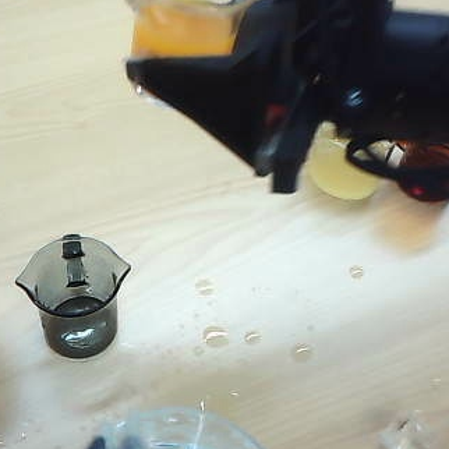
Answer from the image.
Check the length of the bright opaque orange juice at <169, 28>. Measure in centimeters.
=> 4.8 centimeters.
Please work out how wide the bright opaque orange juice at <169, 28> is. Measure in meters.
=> 0.023 meters.
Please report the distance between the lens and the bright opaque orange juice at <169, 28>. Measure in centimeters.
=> 29.4 centimeters.
